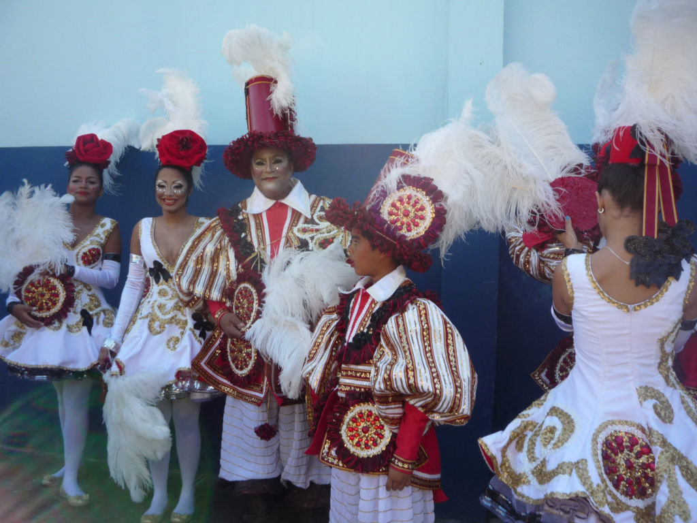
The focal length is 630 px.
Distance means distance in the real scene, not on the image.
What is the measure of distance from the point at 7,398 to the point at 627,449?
4.37m

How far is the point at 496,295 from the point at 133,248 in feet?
7.28

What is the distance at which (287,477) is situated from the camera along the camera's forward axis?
131 inches

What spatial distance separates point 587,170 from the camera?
291 centimetres

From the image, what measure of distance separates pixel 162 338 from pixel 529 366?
7.35 feet

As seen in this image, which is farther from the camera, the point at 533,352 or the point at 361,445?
the point at 533,352

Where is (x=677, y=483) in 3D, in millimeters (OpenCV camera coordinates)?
(1140, 767, 2193)

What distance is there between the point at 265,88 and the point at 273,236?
0.82m

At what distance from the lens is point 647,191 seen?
7.70ft

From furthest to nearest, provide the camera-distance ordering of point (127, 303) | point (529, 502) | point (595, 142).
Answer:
point (127, 303)
point (595, 142)
point (529, 502)

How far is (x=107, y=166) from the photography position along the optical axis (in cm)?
426

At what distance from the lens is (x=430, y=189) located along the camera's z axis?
2.66 m

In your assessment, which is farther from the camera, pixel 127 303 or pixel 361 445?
pixel 127 303

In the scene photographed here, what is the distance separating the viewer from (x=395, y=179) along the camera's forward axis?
2.71 meters

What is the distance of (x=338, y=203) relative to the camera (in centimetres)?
263

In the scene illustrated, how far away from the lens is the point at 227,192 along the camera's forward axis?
4.38 metres

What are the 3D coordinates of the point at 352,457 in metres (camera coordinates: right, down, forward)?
(0.02, 0.82, 2.64)

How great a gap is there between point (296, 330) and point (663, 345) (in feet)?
5.26

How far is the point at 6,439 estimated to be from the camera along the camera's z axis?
189 inches

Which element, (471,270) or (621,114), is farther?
(471,270)

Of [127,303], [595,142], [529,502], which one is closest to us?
[529,502]

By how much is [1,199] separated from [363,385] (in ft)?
9.30

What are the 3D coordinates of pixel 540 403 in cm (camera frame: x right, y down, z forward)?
(79, 58, 259)
